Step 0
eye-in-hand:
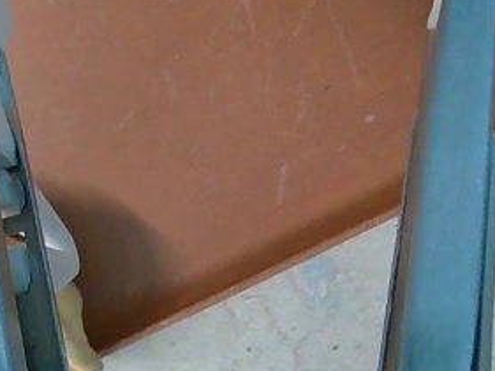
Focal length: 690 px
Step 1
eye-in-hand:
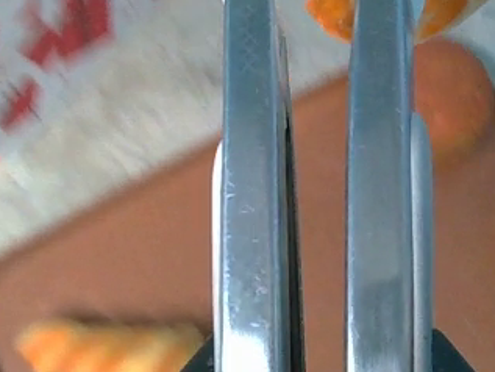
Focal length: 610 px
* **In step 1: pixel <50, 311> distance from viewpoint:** 0.388 m.
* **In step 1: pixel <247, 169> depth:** 0.079 m.
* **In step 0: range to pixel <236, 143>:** 0.215 m.
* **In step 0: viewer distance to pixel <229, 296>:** 0.223 m.
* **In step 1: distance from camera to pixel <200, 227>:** 0.404 m.
